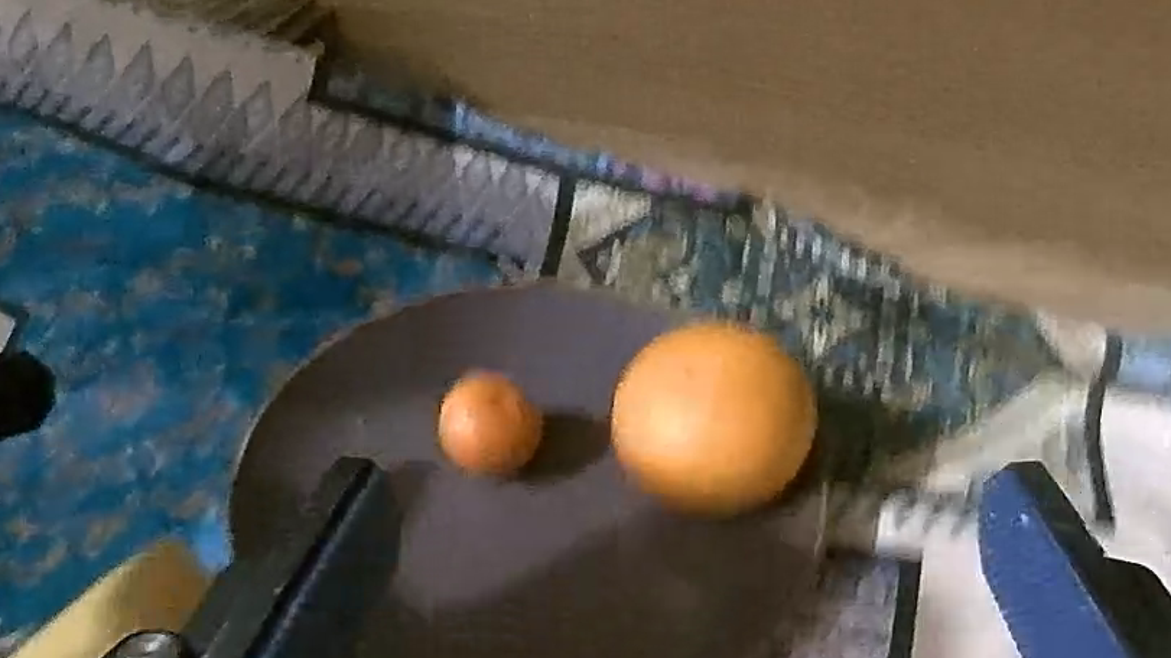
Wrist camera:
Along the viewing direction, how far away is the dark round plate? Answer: roughly 251 millimetres
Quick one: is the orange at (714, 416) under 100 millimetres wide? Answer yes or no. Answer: yes
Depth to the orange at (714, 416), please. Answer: roughly 261 millimetres
